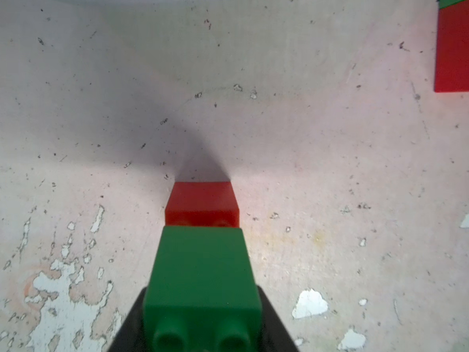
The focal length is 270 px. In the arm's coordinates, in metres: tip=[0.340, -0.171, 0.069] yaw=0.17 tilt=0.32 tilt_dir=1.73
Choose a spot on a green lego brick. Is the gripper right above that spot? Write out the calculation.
Green lego brick: at (202, 305)
Where the gripper would land: (200, 218)
Offset right in the image ~ 0.000 m
Offset up in the image ~ 0.014 m, after correcting for the viewing angle (in raw pixels, the point is below the landing spot)
Image right, in the arm's axes = (cos(yaw), sin(yaw)) = (cos(0.17), sin(0.17)) = (0.986, 0.169)
Image up, in the arm's axes = (-sin(yaw), cos(yaw)) = (-0.169, 0.986)
Move = offset right * image right + offset up * image up = 0.000 * (0.986, 0.169) + 0.014 * (-0.169, 0.986) = (-0.002, 0.014) m
Goal = tip + move = (0.340, -0.171) + (-0.002, 0.014) = (0.338, -0.157) m
Distance to move = sqrt((-0.002)**2 + 0.014**2) = 0.014 m
Lined up (within 0.02 m)? 0.014 < 0.02, so yes
